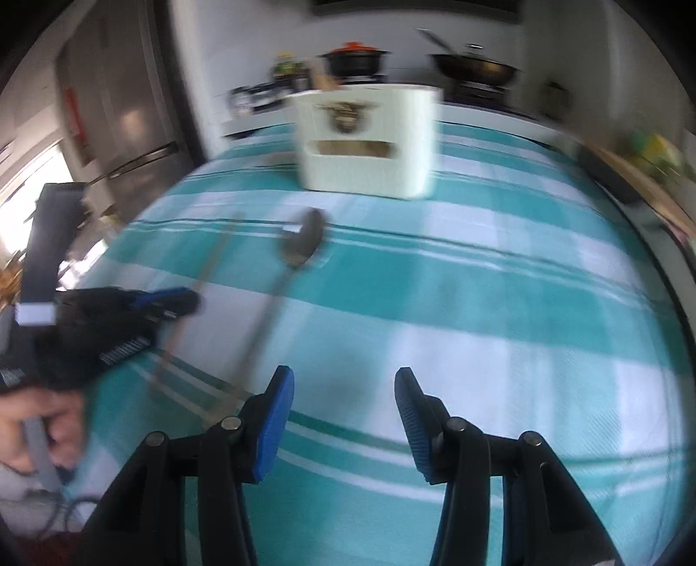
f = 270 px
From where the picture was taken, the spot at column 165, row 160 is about 769 mm away.
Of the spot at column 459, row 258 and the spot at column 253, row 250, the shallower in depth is the spot at column 459, row 258.
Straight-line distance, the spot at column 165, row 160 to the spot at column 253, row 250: 949 mm.
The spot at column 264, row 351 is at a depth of 166 mm.
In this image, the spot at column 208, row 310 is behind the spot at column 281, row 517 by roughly 100 mm.
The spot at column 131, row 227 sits 356 mm from the camera.
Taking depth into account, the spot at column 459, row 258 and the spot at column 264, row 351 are 168 mm apart.
